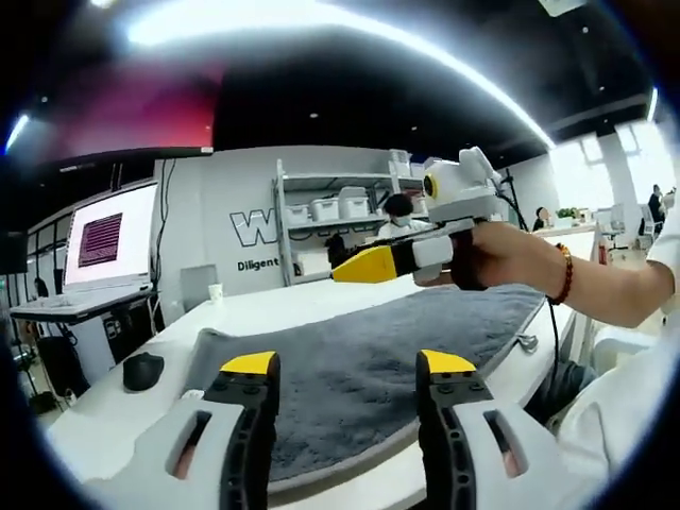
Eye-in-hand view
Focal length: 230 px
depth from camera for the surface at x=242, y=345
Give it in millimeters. Roughly 323 mm from the viewpoint.
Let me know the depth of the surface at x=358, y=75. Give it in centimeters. It's 193.3 cm away.
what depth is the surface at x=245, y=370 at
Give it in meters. It's about 0.085 m away.
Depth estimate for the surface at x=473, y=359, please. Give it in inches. It's roughly 7.1 in from the lens.
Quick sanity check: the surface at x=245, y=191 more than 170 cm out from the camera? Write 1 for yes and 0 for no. 1
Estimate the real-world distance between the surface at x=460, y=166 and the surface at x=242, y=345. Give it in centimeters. Approximately 39.2 cm.
